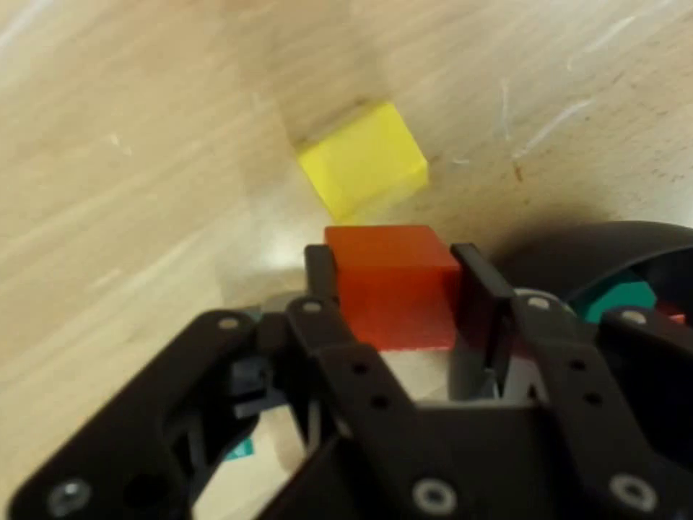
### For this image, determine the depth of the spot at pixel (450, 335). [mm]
159 mm, roughly.

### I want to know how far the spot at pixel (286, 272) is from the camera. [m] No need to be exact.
Its depth is about 0.25 m.

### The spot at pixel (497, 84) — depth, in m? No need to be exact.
About 0.23 m from the camera.

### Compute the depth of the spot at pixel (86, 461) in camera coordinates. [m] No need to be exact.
I'd say 0.08 m.

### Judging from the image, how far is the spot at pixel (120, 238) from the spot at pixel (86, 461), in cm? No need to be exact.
Best guess: 16 cm.

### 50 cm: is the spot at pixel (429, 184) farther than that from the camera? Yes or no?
No.

